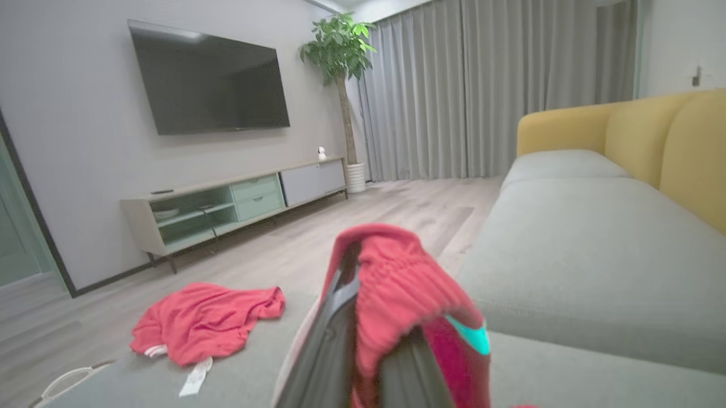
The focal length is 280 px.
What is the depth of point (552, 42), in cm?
275.4
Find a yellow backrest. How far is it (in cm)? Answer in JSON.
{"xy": [641, 119], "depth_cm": 132.1}
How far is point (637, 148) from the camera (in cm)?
132.2
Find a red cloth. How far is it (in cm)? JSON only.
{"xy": [200, 321], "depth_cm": 46.3}
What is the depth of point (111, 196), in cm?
170.2
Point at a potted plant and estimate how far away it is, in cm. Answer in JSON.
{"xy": [338, 47], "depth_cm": 298.9}
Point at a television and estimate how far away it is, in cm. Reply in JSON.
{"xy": [210, 75], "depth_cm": 214.8}
